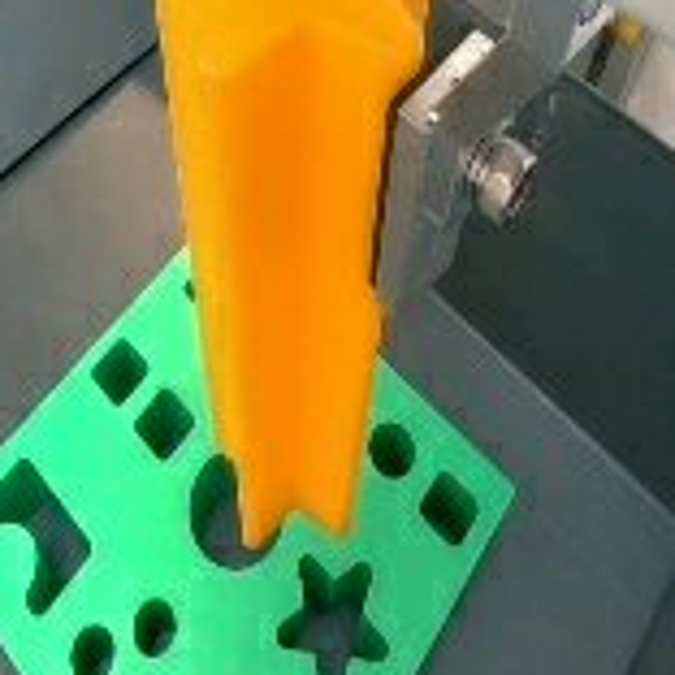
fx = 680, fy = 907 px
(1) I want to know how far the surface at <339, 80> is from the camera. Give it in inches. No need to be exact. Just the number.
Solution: 5
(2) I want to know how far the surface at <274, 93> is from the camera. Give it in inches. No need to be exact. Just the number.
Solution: 5
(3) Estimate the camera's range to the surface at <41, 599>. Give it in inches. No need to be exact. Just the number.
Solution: 14
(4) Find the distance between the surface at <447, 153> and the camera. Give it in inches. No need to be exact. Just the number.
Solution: 4
